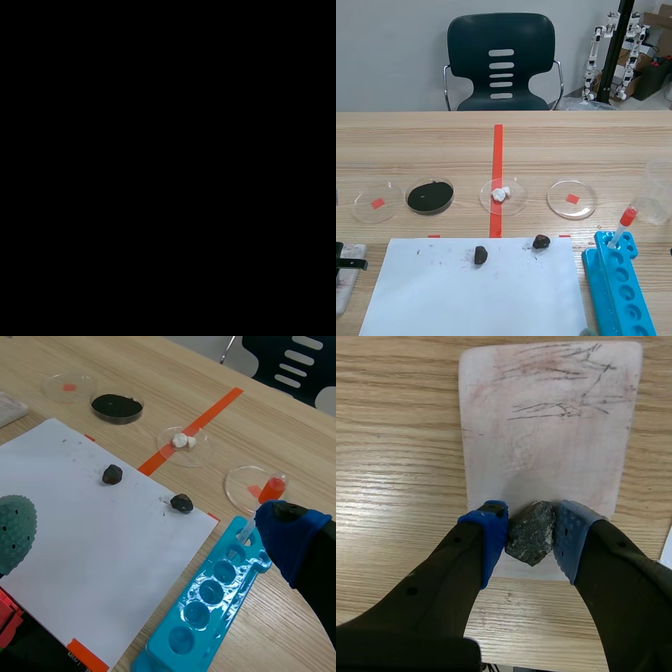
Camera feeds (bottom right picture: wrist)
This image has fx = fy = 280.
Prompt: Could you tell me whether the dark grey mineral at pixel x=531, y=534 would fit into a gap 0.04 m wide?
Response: yes

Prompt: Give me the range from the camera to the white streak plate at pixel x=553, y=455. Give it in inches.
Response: 4.1 in

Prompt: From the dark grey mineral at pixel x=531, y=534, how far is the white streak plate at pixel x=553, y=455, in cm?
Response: 4.0 cm

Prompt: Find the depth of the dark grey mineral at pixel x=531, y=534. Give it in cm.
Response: 12.7 cm

